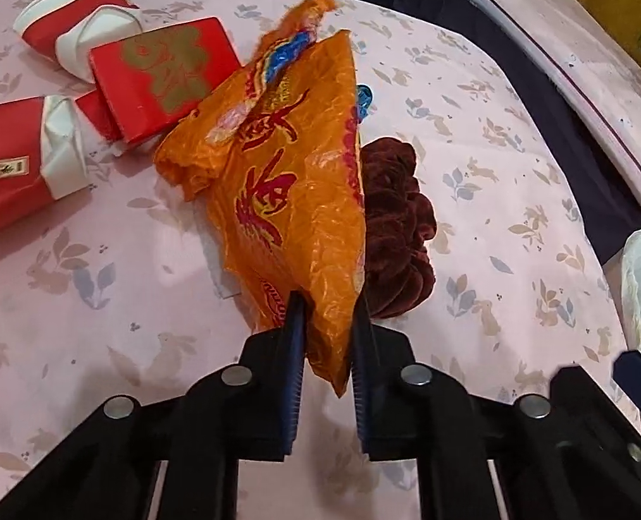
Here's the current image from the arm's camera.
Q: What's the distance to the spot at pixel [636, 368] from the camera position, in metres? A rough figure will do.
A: 0.13 metres
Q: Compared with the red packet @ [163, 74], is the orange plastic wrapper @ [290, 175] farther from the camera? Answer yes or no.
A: no
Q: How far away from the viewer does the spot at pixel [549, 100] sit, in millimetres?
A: 525 millimetres
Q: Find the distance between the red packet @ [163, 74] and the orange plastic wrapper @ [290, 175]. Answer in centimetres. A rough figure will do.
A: 11 centimetres
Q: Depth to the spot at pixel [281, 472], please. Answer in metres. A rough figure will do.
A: 0.15 metres
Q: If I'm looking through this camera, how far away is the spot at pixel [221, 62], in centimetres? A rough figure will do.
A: 20 centimetres
